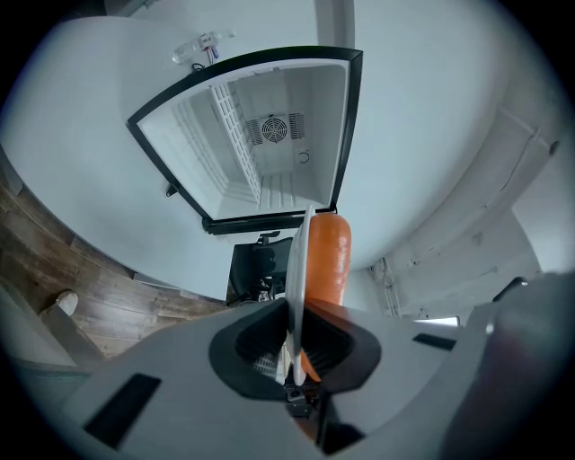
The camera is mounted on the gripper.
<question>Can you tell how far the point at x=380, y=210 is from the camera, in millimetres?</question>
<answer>It's 1378 millimetres away.</answer>
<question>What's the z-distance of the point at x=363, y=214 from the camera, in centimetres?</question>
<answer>It's about 143.8 centimetres away.</answer>
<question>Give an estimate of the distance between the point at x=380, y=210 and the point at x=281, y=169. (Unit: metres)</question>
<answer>1.367 metres</answer>
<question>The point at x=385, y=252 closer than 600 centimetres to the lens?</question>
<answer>Yep.</answer>
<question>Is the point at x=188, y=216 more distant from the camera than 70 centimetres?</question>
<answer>Nope.</answer>
